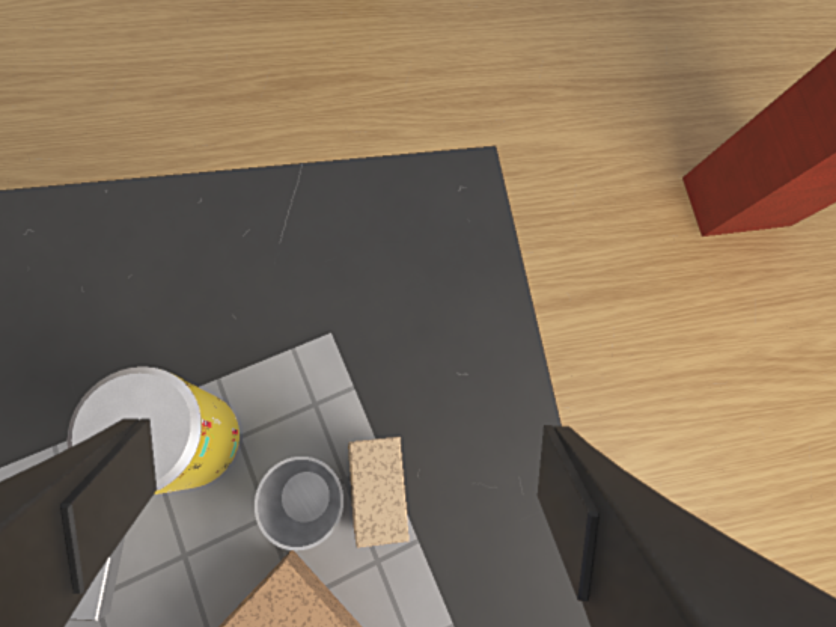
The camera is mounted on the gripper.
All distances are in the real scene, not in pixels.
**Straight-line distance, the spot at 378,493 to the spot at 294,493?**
roughly 4.3 in

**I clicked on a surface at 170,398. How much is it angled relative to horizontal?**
roughly 0 deg

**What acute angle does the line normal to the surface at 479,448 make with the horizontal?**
roughly 90 deg

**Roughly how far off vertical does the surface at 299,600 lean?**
roughly 90 deg

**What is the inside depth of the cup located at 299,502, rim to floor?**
roughly 2.3 in

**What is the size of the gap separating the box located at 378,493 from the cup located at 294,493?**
roughly 0.2 in

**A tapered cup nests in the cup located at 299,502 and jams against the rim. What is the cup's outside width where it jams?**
roughly 2.0 in

